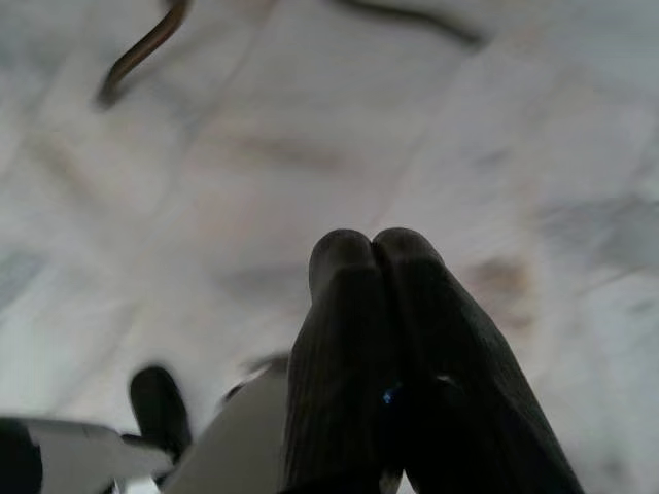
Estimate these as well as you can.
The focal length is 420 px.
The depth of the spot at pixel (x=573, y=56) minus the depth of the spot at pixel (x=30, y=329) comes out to 6.4 in.
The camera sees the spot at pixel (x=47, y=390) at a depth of 25.5 in.
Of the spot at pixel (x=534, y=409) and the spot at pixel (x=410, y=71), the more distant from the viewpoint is the spot at pixel (x=410, y=71).
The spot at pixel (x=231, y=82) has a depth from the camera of 29.5 in.
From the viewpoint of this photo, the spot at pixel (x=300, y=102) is 30.2 in away.
